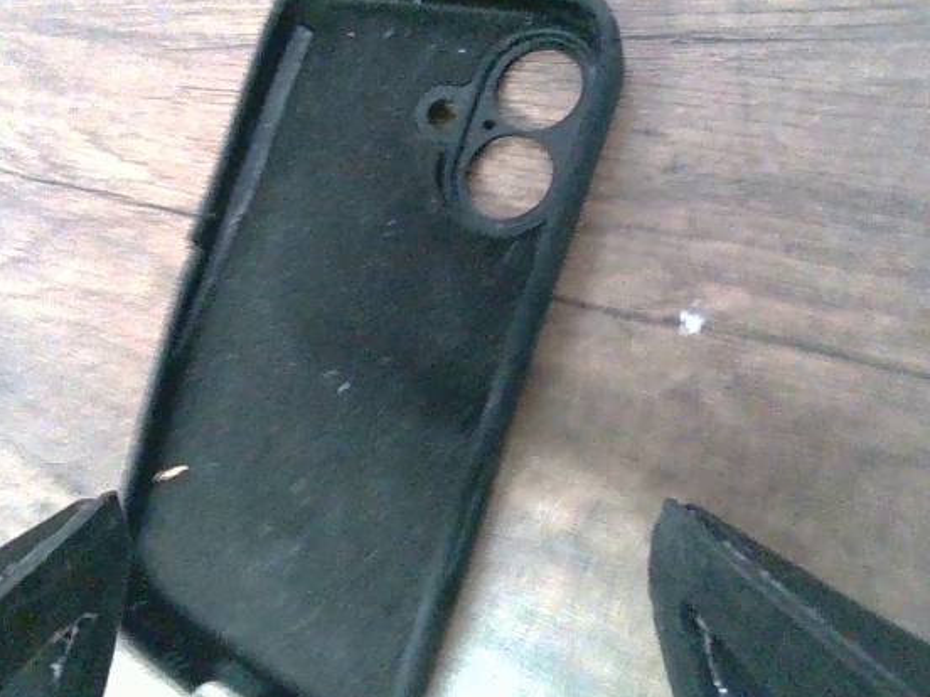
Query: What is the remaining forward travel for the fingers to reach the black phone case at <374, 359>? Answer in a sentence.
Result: Along the tool axis, the black phone case at <374, 359> sits beyond the tool tip by 42 millimetres.
